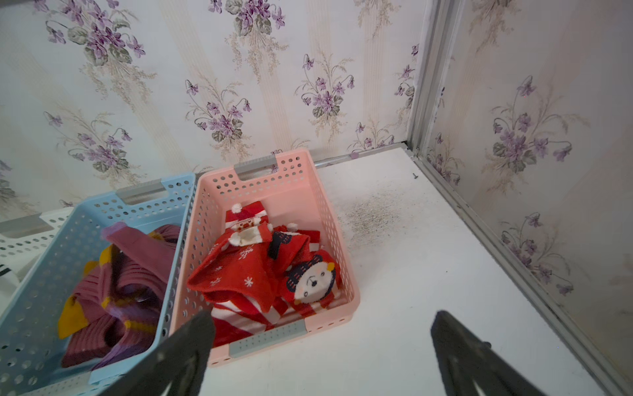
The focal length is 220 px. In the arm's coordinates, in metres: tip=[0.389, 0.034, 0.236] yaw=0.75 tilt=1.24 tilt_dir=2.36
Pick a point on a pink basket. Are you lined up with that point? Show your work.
Pink basket: at (291, 194)
Spot straight below the gripper: (342, 390)
Gap right in the image: about -0.087 m
Gap up in the image: about 0.301 m
Image right, in the arm's axes = (cos(yaw), sin(yaw)) = (cos(0.75), sin(0.75)) = (0.732, 0.682)
Image up, in the arm's axes = (-sin(yaw), cos(yaw)) = (-0.682, 0.732)
Move = gap right * image right + gap up * image up = -0.087 * (0.732, 0.682) + 0.301 * (-0.682, 0.732) = (-0.269, 0.161) m
Target = tip + move = (0.389, 0.034) + (-0.269, 0.161) = (0.120, 0.195) m
Length of the move = sqrt((-0.269)^2 + 0.161^2) = 0.313 m
Lined up (within 0.02 m)? 0.313 >= 0.02, so no
